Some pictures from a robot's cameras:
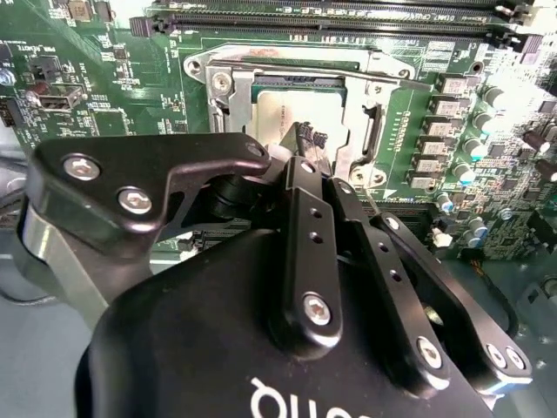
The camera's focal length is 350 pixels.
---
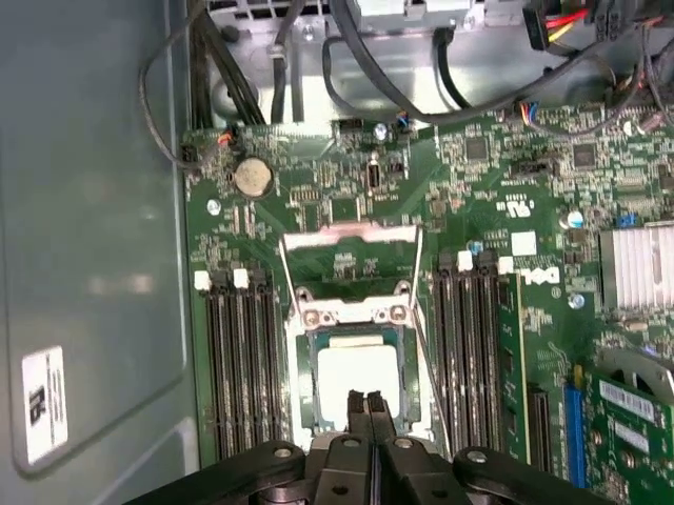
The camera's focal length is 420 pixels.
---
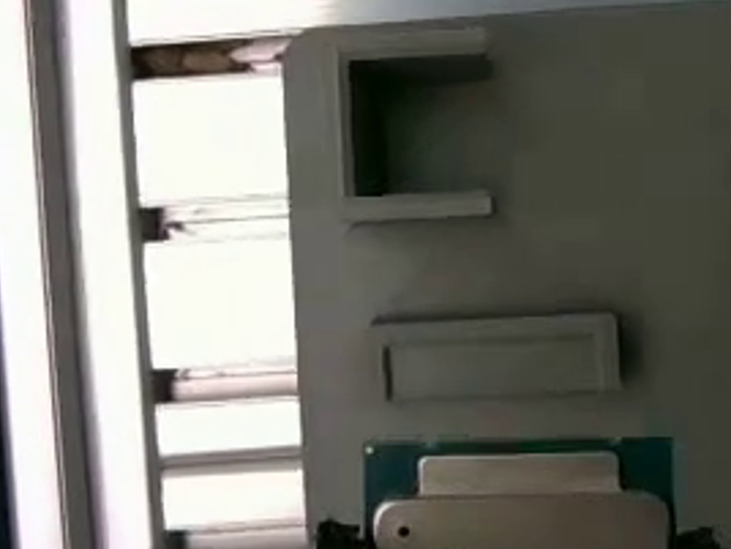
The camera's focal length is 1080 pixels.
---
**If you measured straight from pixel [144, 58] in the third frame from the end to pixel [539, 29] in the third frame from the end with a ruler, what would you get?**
about 16.0 cm

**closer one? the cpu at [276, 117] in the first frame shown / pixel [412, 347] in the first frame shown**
pixel [412, 347] in the first frame shown

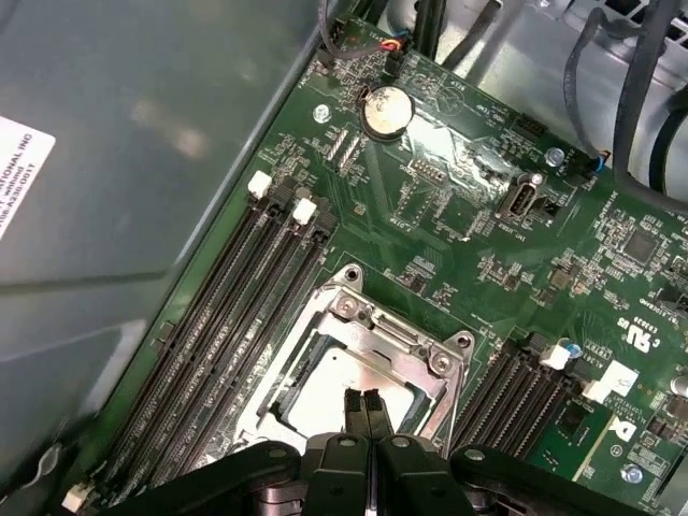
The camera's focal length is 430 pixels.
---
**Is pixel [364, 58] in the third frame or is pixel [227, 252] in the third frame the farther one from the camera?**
pixel [227, 252] in the third frame

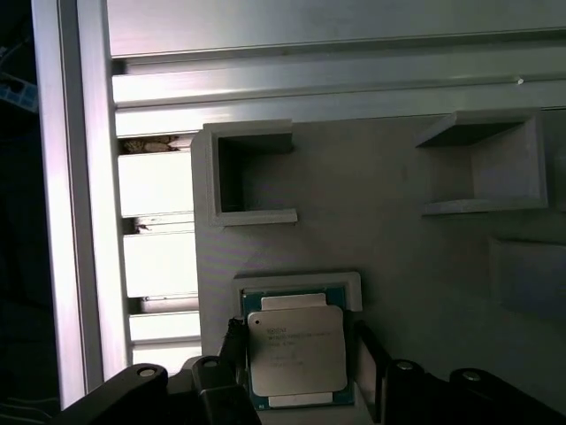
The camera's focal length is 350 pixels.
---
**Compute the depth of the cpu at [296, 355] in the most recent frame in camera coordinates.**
about 15.8 cm

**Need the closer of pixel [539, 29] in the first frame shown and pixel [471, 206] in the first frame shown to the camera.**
pixel [539, 29] in the first frame shown

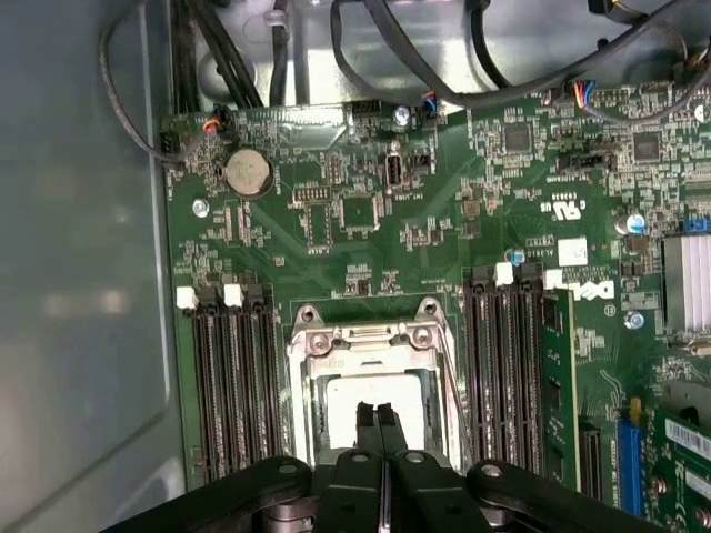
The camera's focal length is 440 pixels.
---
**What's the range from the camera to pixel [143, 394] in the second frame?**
about 18.2 cm

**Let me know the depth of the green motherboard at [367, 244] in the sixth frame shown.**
about 20.4 cm

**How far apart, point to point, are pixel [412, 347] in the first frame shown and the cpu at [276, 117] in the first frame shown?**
about 11.9 cm

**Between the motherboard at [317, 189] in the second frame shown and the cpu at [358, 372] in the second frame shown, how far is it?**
about 10.3 cm

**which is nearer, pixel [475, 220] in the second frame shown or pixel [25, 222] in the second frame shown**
pixel [25, 222] in the second frame shown

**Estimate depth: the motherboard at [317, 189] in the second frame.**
about 23.3 cm

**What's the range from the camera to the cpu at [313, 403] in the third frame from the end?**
about 17.9 cm

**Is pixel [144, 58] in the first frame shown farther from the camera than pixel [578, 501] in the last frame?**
yes

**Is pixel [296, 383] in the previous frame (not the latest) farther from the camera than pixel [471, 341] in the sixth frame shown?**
no

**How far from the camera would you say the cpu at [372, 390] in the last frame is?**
about 19.7 cm

